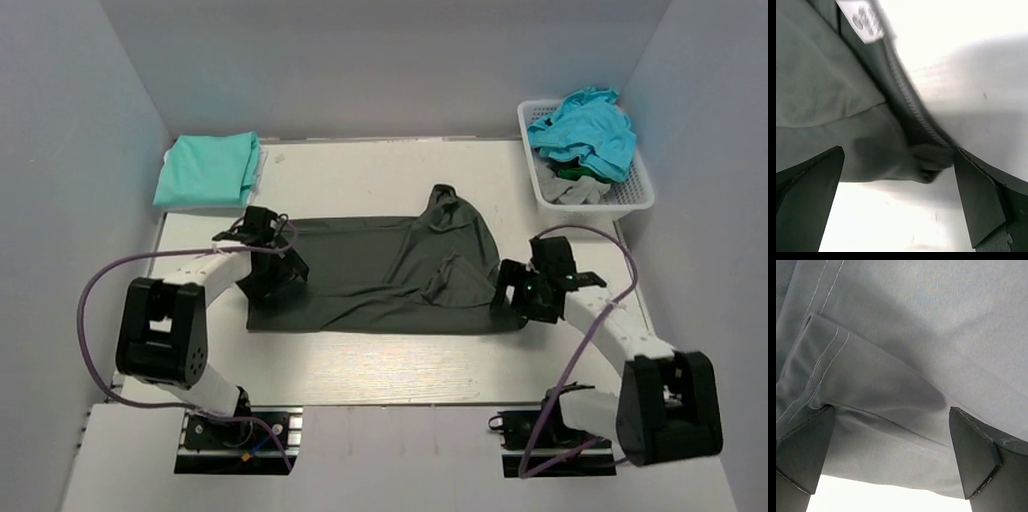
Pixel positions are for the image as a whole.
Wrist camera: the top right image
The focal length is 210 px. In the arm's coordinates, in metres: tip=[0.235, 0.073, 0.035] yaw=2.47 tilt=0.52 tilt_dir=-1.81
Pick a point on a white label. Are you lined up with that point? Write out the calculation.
White label: pixel (861, 18)
Spot straight below the gripper: (904, 140)
Error right in the image ≈ -0.029 m
Error up in the image ≈ 0.088 m
Image right, in the arm's axes = (cos(yaw), sin(yaw)) = (cos(2.47), sin(2.47)) = (-0.783, 0.622)
Image up, in the arm's axes = (-sin(yaw), cos(yaw)) = (-0.622, -0.783)
Move = error right × image right + error up × image up = -0.029 × (-0.783, 0.622) + 0.088 × (-0.622, -0.783) = (-0.032, -0.087) m
New position = tip + move = (0.235, 0.073) + (-0.032, -0.087) = (0.203, -0.014) m
Length of the move = √((-0.032)² + (-0.087)²) = 0.093 m
Lined up (within 0.02 m)? 0.093 ≥ 0.02, so no
